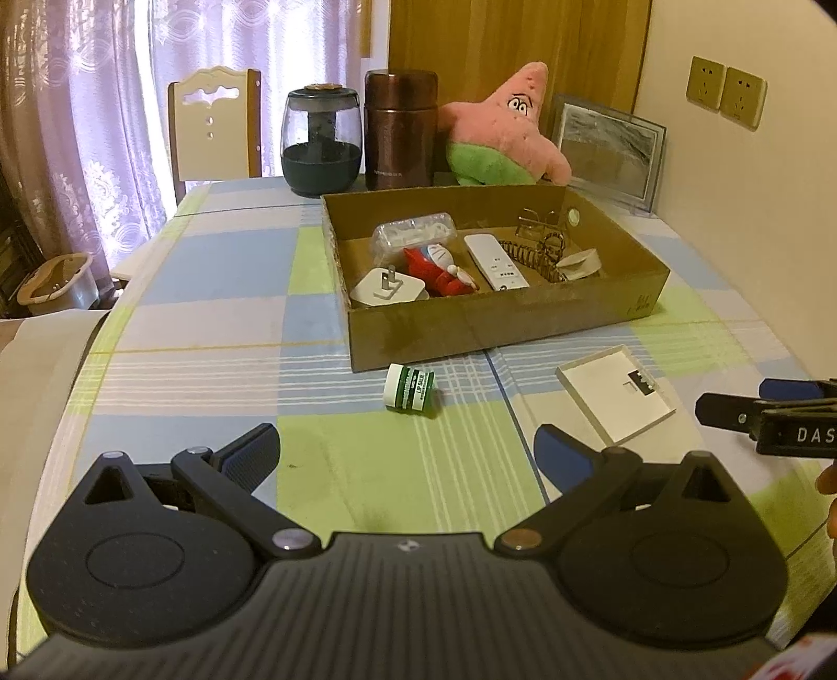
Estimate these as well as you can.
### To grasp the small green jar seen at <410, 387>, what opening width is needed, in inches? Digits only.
1.2

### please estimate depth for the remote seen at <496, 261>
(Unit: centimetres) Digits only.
40.4

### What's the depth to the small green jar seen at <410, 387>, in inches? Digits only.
10.6

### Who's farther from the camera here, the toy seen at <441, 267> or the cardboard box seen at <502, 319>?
toy

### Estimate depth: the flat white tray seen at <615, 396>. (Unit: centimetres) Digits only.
29.8

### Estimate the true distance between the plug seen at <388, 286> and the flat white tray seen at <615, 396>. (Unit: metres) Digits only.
0.218

